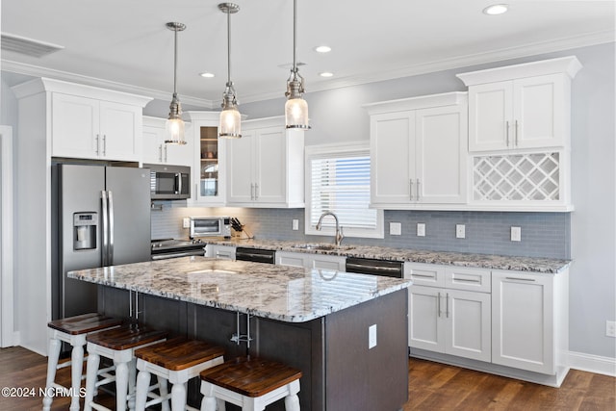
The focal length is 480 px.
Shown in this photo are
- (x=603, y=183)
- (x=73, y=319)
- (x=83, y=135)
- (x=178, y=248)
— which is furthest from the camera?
(x=178, y=248)

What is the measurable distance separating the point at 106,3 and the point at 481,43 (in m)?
2.93

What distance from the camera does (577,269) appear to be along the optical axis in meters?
3.91

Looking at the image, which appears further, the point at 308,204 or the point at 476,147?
the point at 308,204

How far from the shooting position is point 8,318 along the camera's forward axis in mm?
4586

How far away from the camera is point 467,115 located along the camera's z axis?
4090 mm

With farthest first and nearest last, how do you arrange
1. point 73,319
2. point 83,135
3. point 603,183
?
point 83,135
point 603,183
point 73,319

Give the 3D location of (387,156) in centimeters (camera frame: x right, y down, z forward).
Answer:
(75, -47, 455)

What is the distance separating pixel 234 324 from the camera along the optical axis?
2.69m

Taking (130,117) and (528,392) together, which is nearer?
(528,392)

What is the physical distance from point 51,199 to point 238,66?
2119 mm

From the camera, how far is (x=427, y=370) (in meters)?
3.95

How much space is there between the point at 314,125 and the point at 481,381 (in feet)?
10.4

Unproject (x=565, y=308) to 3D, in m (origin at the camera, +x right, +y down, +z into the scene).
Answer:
(2.06, 0.82, 3.85)

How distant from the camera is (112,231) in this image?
449 cm

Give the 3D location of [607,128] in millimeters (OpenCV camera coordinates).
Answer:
(2361, -606, 3783)

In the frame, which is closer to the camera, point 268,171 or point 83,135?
point 83,135

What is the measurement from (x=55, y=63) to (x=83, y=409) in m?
3.16

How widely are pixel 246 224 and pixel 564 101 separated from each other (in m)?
3.85

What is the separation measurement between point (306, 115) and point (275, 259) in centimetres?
257

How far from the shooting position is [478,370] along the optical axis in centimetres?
392

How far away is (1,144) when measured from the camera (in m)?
4.54

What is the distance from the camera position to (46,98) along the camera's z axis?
424 centimetres
